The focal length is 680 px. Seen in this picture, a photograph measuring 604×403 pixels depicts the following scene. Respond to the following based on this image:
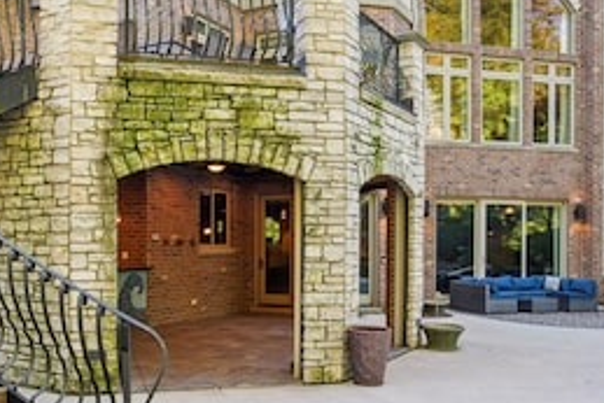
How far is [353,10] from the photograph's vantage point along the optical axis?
7.48 metres

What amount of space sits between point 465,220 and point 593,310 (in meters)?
3.18

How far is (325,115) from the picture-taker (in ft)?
23.5

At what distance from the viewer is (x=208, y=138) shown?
22.1ft

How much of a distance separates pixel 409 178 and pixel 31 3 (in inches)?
201

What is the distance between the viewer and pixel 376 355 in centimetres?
693

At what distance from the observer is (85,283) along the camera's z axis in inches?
243

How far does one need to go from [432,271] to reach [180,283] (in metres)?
6.24

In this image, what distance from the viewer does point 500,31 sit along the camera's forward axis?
16.3m

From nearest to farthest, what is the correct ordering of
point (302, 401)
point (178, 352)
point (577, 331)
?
point (302, 401)
point (178, 352)
point (577, 331)

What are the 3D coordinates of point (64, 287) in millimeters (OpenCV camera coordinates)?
(-1275, 462, 3497)

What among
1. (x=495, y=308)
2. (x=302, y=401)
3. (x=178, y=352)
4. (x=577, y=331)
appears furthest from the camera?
(x=495, y=308)

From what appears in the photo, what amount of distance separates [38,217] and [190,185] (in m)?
5.29

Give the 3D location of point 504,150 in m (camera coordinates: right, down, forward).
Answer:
(4.42, -1.08, 15.93)

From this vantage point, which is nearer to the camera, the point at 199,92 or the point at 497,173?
the point at 199,92

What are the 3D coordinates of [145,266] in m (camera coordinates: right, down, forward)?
(-2.43, 1.02, 10.24)

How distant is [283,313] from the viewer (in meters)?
12.7

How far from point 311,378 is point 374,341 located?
75cm

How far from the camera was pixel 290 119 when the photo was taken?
278 inches

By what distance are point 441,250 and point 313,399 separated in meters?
9.57

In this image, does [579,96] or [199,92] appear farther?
[579,96]

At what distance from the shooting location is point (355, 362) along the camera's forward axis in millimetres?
7018
